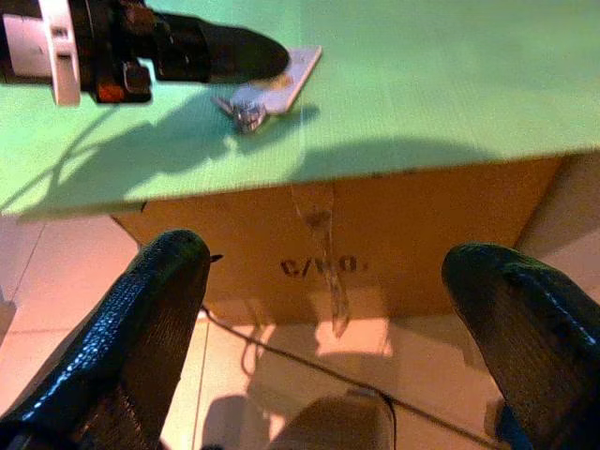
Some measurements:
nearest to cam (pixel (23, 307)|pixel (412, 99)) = Pixel (412, 99).
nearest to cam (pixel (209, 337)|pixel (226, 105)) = Pixel (226, 105).
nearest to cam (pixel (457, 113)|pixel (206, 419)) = Pixel (457, 113).
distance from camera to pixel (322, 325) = 70.8 cm.
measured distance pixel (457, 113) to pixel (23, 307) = 99.9 cm.
